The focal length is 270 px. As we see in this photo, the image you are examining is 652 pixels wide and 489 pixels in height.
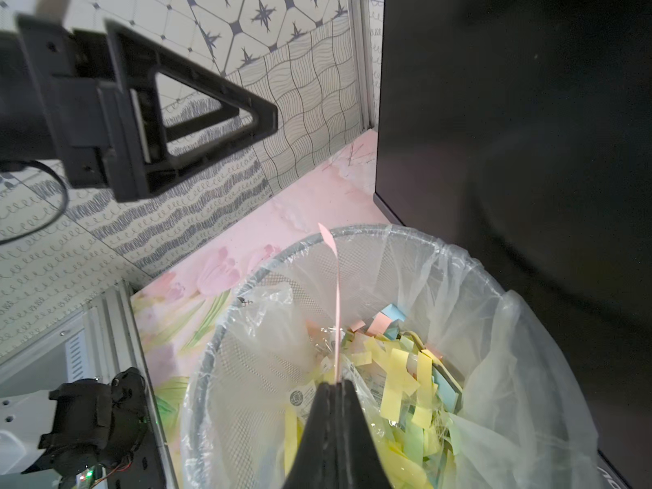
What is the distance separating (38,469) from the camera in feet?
1.042

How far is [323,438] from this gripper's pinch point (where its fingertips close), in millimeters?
27

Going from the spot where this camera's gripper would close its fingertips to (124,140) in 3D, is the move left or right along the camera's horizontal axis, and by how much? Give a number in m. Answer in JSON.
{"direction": "left", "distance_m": 0.087}

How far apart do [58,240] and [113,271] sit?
0.386 feet

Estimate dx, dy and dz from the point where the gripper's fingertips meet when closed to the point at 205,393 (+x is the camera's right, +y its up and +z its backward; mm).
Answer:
(-87, -48, -99)

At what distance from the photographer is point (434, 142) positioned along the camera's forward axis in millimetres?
214

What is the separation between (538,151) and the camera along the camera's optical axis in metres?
0.143

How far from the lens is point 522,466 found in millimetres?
151

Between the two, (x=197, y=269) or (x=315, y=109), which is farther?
(x=315, y=109)

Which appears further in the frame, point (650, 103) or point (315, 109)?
point (315, 109)

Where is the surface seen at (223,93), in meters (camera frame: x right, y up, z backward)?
(-0.051, 0.070, -0.136)

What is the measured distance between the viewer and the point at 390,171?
29.3 centimetres

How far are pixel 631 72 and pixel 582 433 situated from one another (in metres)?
0.159

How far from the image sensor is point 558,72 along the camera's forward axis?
0.394 feet

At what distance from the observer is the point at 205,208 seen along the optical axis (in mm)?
654

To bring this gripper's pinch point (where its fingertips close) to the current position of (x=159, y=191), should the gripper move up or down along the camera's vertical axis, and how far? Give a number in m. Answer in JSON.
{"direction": "up", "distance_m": 0.072}

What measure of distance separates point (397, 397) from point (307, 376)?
3.95 inches

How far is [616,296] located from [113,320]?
2.444 ft

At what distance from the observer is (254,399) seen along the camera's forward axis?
255 millimetres

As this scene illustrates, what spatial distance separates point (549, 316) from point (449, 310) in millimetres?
69

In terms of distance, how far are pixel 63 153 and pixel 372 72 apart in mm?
707

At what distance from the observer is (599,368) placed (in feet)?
0.548

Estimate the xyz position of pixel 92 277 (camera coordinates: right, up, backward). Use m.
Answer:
(-0.495, -0.065, -0.593)

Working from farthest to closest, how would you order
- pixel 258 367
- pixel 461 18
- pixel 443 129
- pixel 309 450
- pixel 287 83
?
pixel 287 83, pixel 258 367, pixel 443 129, pixel 461 18, pixel 309 450

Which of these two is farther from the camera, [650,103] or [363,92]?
[363,92]

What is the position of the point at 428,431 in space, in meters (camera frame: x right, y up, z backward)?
(0.103, -0.175, -0.275)

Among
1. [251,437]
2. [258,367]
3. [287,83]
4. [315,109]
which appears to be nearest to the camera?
[251,437]
